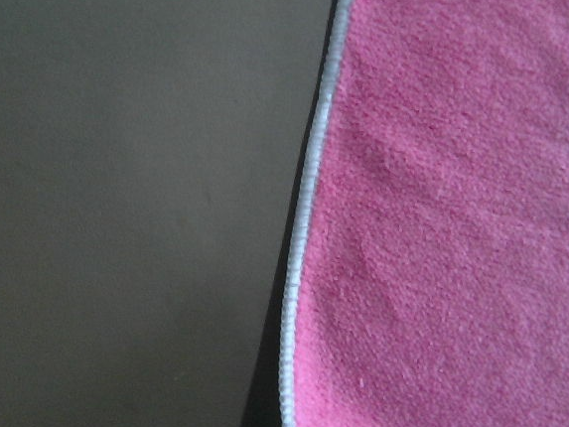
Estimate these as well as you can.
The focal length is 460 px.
Query: Camera distance of the point at [236, 252]?
Result: Close to 6.8 inches.
Query: Tell me the distance between the camera and the point at [59, 227].
Result: The camera is 6.6 inches from the point at [59, 227].
Query: How far back from the lens is the point at [47, 350]?
Result: 6.4 inches from the camera.
Query: What's the depth of the point at [338, 58] in this frame?
Result: Approximately 7.2 inches.
Query: What depth does the camera see the point at [331, 422] at?
Result: The depth is 6.6 inches.
Query: Distance from the point at [338, 58] to the point at [331, 422]?
Result: Best guess: 5.5 inches.
